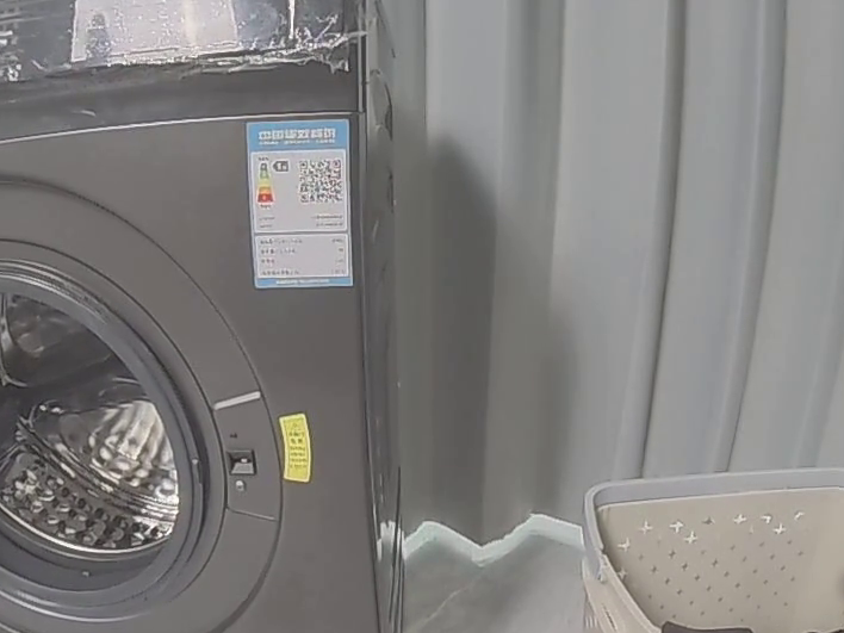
Scanning the image like a line of English text, which would you come to first, the small yellow sticker @ (295, 426) or the washer @ (72, 216)?
The washer
Should I advise someone starting from the small yellow sticker @ (295, 426) to search to the right in the image for the washer @ (72, 216)?
No
